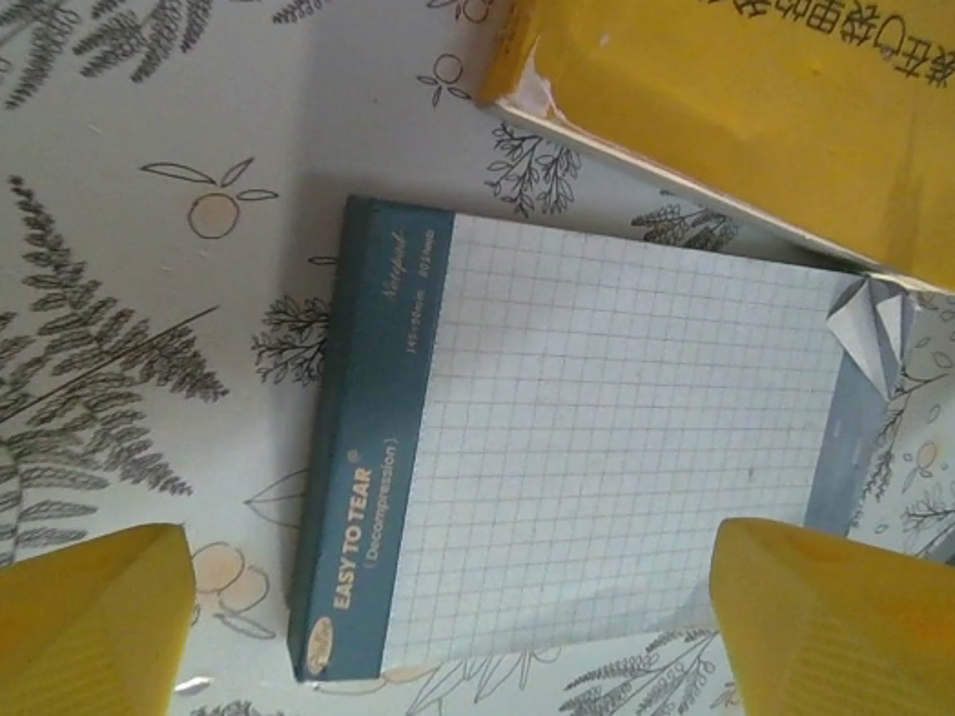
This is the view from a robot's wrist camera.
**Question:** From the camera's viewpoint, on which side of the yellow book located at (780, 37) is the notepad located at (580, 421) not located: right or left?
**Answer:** Right.

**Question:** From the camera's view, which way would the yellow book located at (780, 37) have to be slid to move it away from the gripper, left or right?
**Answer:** Right.

